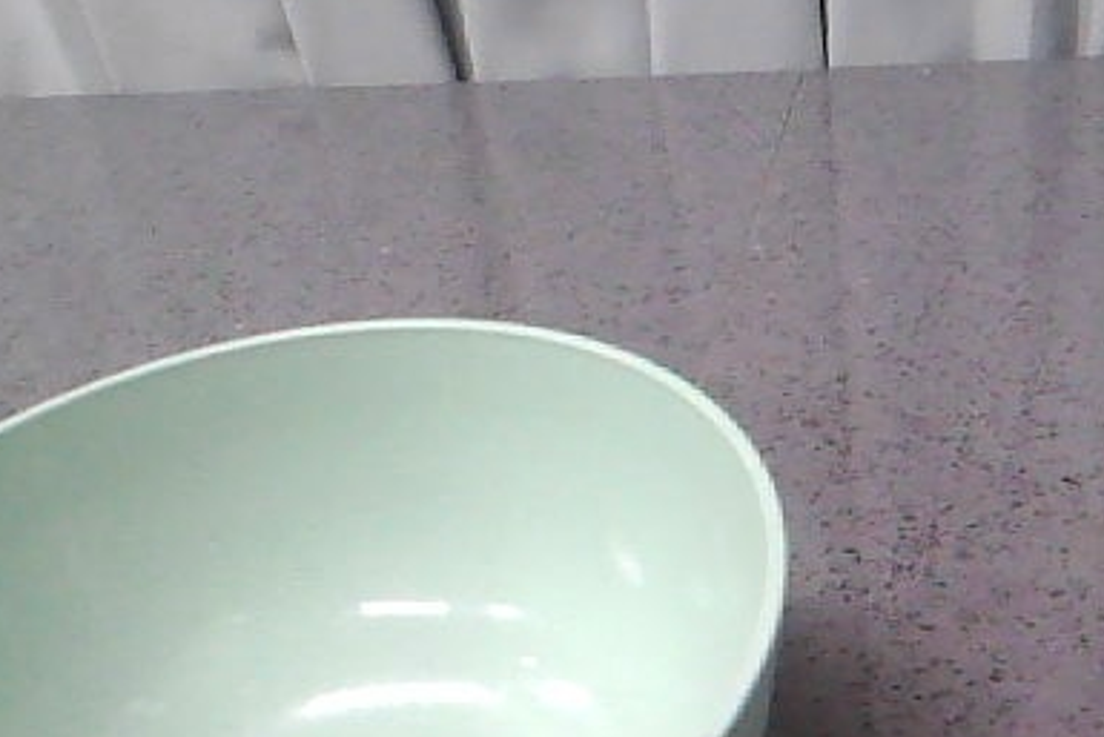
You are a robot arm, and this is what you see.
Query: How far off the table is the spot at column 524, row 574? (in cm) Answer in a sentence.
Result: It's 4.0 centimetres up.
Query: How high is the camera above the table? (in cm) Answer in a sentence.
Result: The camera is at 25.4 centimetres.
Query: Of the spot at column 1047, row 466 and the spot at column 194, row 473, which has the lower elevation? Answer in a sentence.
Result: The spot at column 1047, row 466 is lower.
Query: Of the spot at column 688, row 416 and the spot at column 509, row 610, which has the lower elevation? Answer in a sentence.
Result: The spot at column 509, row 610 is lower.
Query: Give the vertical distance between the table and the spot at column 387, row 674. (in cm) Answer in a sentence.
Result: Its height is 1.9 centimetres.
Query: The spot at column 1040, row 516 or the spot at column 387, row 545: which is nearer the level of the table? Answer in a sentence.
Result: It's the spot at column 1040, row 516.
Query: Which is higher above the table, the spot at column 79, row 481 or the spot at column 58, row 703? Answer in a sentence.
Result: It's the spot at column 79, row 481.
